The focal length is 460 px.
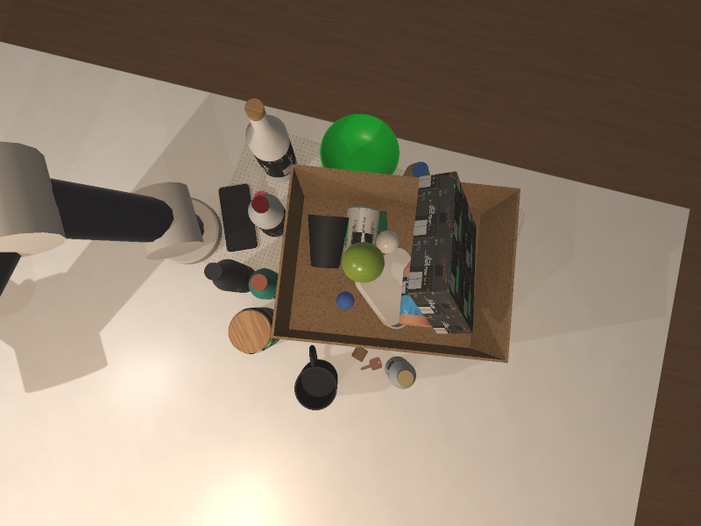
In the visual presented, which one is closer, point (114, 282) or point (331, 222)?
point (331, 222)

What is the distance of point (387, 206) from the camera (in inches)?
39.62

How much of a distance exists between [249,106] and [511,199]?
0.48 metres

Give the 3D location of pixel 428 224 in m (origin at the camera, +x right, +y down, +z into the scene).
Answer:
(0.121, -0.059, 0.703)

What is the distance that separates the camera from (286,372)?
3.195 ft

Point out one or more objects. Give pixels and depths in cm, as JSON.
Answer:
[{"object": "jar", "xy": [251, 330], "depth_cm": 83.0}, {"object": "bottle", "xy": [400, 373], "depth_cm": 84.8}, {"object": "ball", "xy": [387, 242], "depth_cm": 81.7}]

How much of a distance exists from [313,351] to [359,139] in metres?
0.47

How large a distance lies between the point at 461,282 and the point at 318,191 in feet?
1.25

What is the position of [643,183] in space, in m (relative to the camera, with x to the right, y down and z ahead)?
(1.145, -0.310, 1.781)

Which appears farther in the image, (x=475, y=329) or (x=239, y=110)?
(x=239, y=110)

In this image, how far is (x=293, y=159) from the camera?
0.95m

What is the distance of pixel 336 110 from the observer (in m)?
1.79

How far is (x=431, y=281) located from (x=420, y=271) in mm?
26

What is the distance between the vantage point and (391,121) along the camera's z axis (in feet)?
5.87

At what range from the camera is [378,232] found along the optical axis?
3.149 ft

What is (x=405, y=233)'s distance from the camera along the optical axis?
3.285ft

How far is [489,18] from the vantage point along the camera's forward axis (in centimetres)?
183.5

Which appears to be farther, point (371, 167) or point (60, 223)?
point (371, 167)
